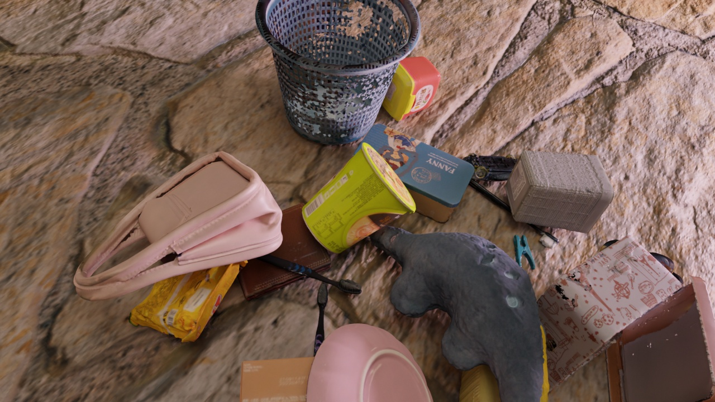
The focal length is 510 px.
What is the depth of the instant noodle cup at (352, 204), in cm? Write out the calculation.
Edges: (312, 236), (395, 172)
Actual size: about 13.8 cm
Size in pixels = sqrt((395 - 312)^2 + (236 - 172)^2) = 105 px
Depth = focal length * actual size / size in pixels = 510 * 13.8 / 105 = 67.0 cm
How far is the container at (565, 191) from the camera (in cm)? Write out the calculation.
Edges: (506, 191), (613, 191)
Actual size: about 15.5 cm
Size in pixels = 613 - 506 = 107 px
Depth = focal length * actual size / size in pixels = 510 * 15.5 / 107 = 73.9 cm
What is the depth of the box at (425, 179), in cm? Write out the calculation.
Edges: (363, 139), (466, 189)
Actual size: about 17.0 cm
Size in pixels = sqrt((466 - 363)^2 + (189 - 139)^2) = 114 px
Depth = focal length * actual size / size in pixels = 510 * 17.0 / 114 = 76.1 cm
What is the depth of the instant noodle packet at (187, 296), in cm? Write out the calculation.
Edges: (129, 321), (246, 261)
Actual size: about 16.1 cm
Size in pixels = sqrt((246 - 129)^2 + (321 - 261)^2) = 131 px
Depth = focal length * actual size / size in pixels = 510 * 16.1 / 131 = 62.7 cm
